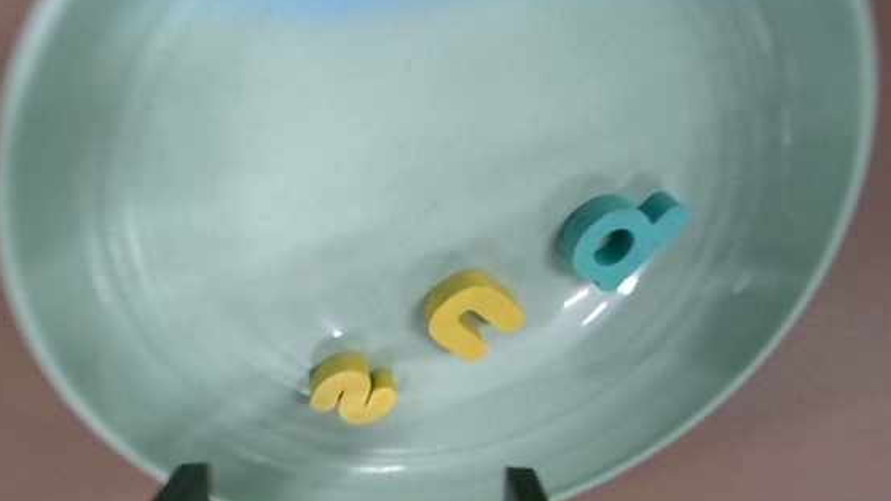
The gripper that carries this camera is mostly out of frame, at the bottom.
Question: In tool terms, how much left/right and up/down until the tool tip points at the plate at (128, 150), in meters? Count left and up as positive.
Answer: [0.05, 0.09]

